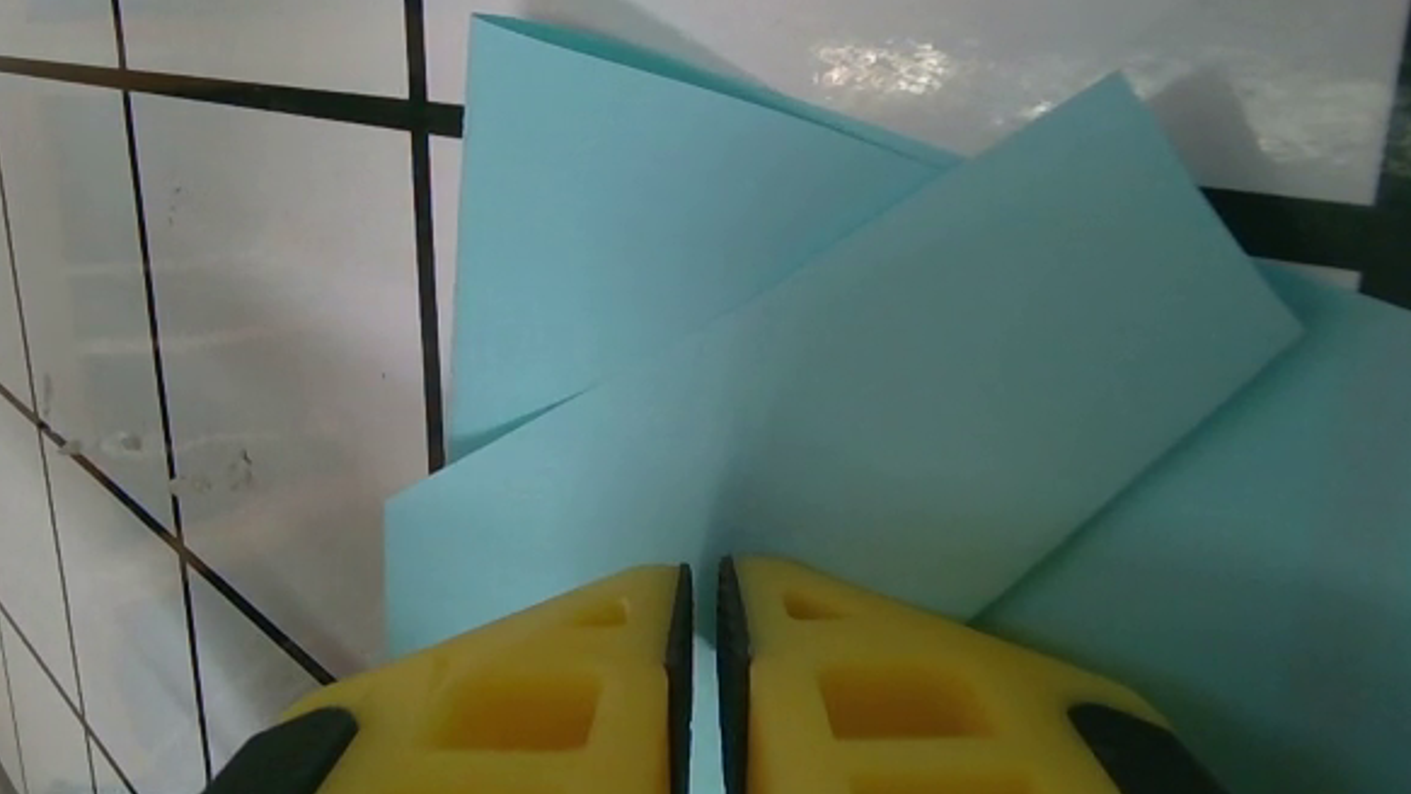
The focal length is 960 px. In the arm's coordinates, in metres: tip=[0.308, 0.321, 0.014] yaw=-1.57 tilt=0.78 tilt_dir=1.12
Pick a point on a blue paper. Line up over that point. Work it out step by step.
Blue paper: at (1274, 584)
Where the gripper would land: (710, 609)
Gap right in the image: about 0.046 m
Gap up in the image: about 0.017 m
Image right, in the arm's axes = (cos(yaw), sin(yaw)) = (cos(-1.57), sin(-1.57)) = (0.001, -1.000)
Image up, in the arm's axes = (-sin(yaw), cos(yaw)) = (1.000, 0.001)
Move = gap right * image right + gap up * image up = 0.046 * (0.001, -1.000) + 0.017 * (1.000, 0.001) = (0.017, -0.046) m
Target = tip + move = (0.308, 0.321) + (0.017, -0.046) = (0.325, 0.275) m
Distance to move = sqrt(0.017^2 + (-0.046)^2) = 0.049 m
Lined up already (within 0.02 m)? 0.049 >= 0.02, so no
